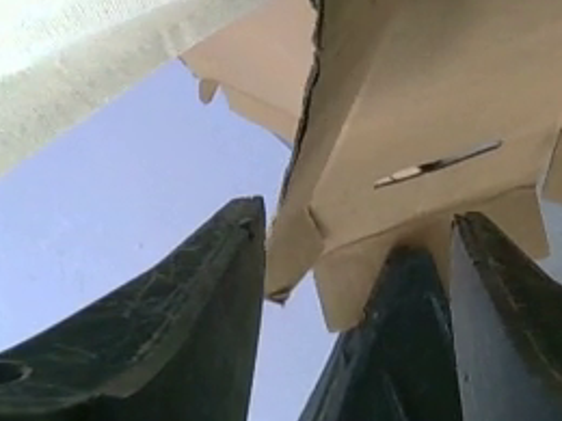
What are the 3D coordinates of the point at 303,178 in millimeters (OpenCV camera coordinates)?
(6, -8, 206)

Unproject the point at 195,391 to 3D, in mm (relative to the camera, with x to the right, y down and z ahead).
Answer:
(-8, 18, 89)

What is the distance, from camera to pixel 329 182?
21.7cm

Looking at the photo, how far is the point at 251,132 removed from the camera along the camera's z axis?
841 millimetres

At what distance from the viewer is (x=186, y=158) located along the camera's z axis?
2.752 ft

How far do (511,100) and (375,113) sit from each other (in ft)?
0.143

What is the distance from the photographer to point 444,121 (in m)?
0.206

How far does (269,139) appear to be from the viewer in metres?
0.840

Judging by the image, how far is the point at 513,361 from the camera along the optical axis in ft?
0.271

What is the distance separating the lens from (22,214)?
83.3 cm

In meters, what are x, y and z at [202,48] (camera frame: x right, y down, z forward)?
(-0.062, -0.130, 0.678)

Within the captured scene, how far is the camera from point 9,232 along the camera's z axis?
2.724ft

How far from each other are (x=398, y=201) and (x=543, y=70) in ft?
0.195

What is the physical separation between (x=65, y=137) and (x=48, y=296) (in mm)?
153

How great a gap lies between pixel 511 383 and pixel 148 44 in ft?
0.701

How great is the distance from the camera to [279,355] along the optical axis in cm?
80.6

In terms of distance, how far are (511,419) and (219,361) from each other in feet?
0.119
